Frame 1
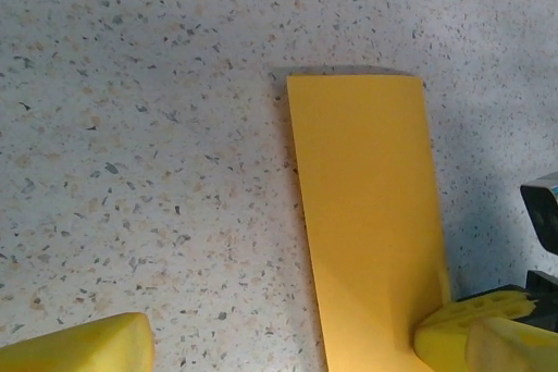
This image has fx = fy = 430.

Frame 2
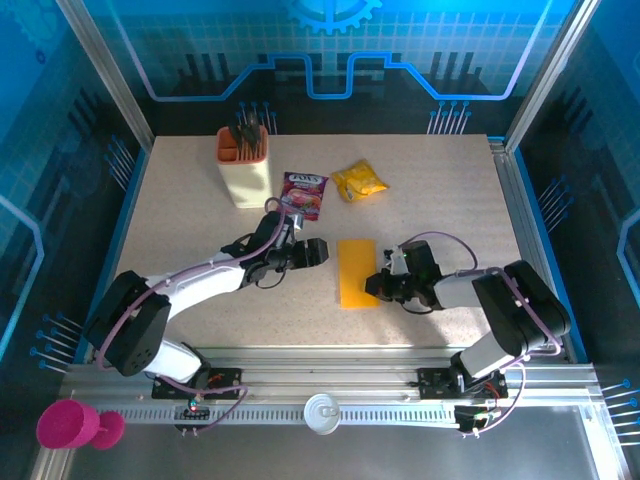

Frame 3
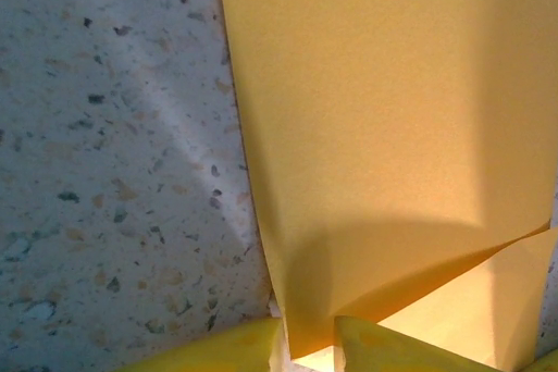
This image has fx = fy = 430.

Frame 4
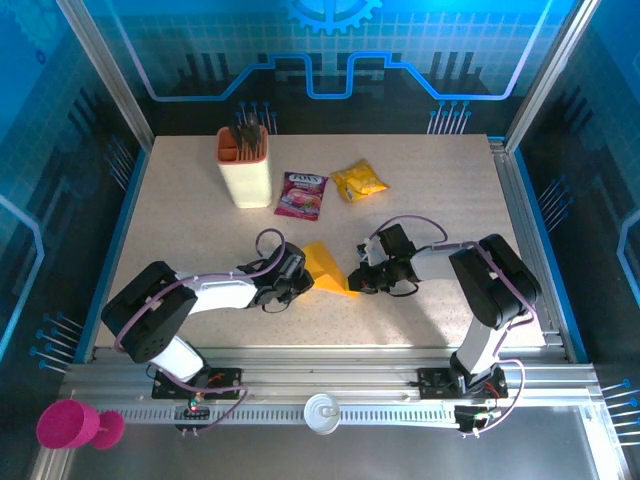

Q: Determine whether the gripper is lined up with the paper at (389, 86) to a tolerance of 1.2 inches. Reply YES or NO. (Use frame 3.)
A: NO.
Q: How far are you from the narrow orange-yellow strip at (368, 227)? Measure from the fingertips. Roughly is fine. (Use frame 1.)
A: About 5 inches.
